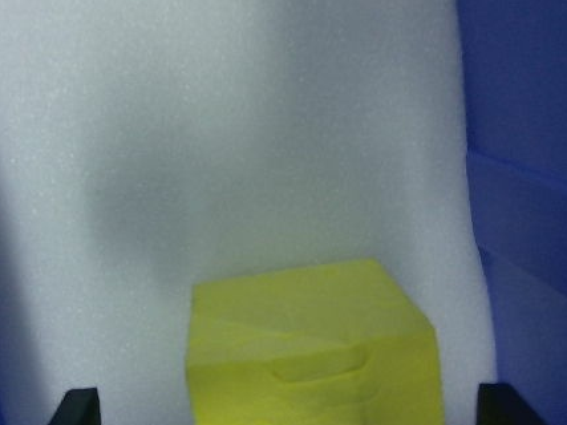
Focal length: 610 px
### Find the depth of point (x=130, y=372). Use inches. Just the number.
8.8

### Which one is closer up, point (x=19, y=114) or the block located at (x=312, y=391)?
block located at (x=312, y=391)

